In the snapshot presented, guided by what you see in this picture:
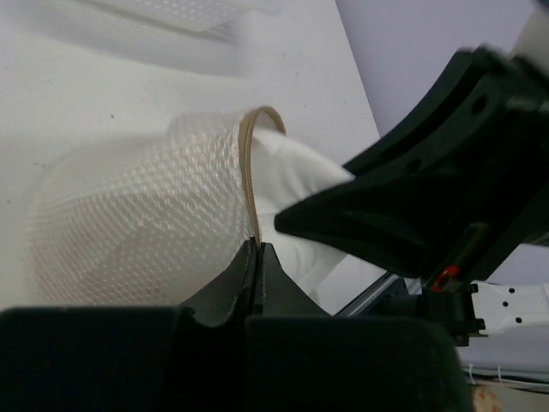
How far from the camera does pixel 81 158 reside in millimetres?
253

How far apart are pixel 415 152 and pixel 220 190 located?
89mm

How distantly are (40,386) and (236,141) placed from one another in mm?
136

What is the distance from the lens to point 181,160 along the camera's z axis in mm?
167

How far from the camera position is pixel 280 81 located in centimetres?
51.4

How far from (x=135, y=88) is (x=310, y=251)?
25.0cm

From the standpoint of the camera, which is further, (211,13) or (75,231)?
(211,13)

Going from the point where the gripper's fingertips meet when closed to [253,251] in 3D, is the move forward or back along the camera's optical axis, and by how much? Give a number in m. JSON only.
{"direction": "back", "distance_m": 0.019}

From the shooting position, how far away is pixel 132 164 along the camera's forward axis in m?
0.179

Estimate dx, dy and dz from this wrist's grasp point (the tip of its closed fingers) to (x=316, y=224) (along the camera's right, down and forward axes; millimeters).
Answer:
(29, -9, 25)

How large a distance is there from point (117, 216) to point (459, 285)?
0.178 meters

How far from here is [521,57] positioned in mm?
137

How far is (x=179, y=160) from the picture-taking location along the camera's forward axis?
167 mm

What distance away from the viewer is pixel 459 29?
669 millimetres

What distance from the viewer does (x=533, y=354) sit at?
0.679 metres

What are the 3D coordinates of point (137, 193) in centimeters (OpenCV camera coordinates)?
(-7.1, -0.8, 17.4)

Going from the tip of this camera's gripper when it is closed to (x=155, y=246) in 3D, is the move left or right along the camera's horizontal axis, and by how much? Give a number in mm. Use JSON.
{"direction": "left", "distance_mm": 55}

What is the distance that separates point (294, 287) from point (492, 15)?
0.782 meters

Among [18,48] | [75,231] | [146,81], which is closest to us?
[75,231]

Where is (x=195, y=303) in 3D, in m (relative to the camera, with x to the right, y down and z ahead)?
(-0.019, 0.023, 0.081)

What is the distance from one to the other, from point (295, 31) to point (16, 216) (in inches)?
20.73

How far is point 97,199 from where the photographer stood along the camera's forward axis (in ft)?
0.604

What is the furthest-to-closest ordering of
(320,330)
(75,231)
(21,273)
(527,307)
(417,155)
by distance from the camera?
(527,307) → (21,273) → (75,231) → (417,155) → (320,330)

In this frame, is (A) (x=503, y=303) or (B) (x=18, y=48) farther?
(A) (x=503, y=303)

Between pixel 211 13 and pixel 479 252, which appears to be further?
pixel 211 13

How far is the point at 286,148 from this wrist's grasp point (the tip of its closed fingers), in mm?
48

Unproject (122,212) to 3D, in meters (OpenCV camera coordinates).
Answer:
(-0.080, 0.002, 0.177)
